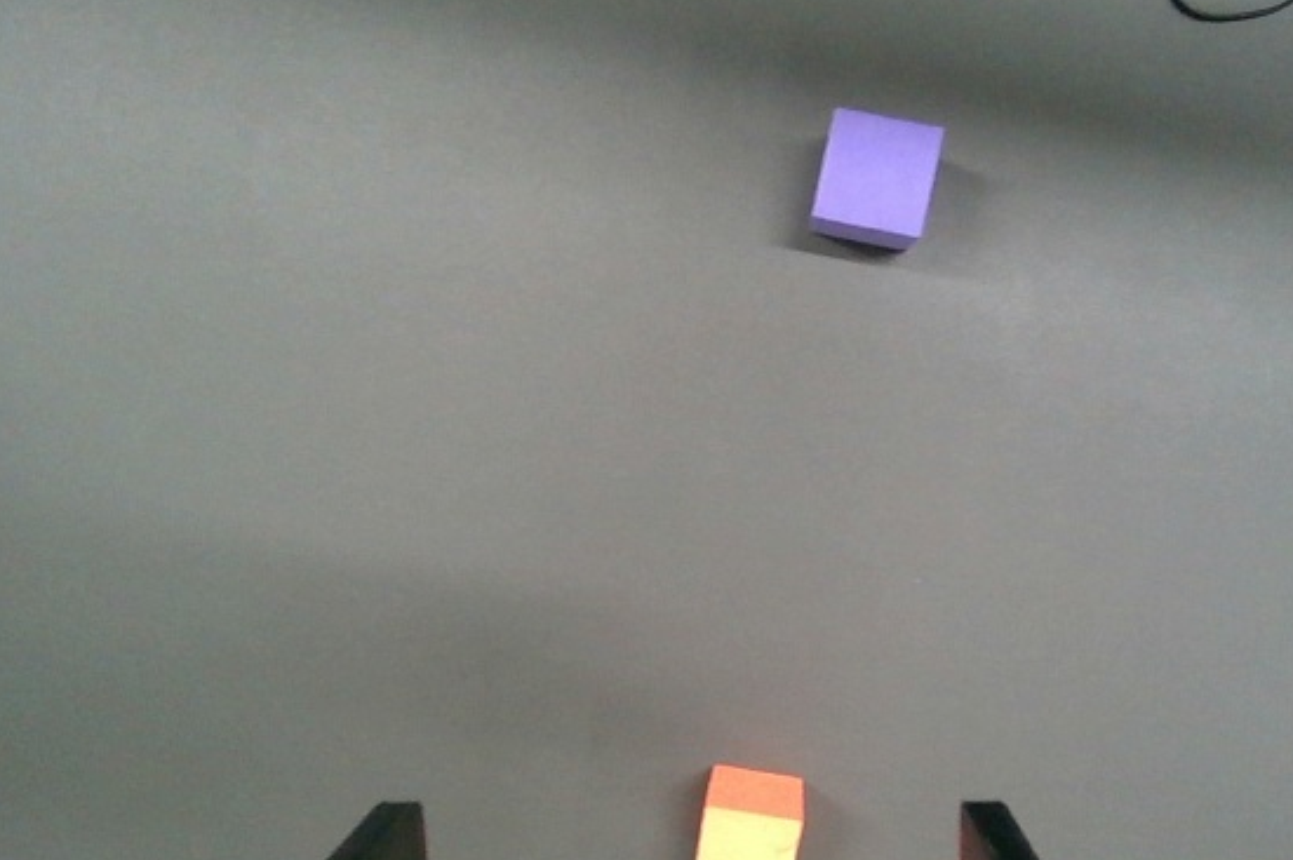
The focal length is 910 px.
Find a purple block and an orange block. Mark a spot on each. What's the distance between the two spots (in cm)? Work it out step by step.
Purple block: pixel (878, 175), depth ~ 49.9 cm
Orange block: pixel (753, 814), depth ~ 56.2 cm
Gap across the image ~ 37.8 cm
Depth gap = 56.2 - 49.9 = 6.3 cm
Total distance = sqrt(gap across the image**2 + depth gap**2) = sqrt(37.8**2 + 6.3**2) = 38.3 cm
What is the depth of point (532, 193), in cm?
56.8
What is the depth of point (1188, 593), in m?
0.580
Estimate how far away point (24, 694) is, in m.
0.643
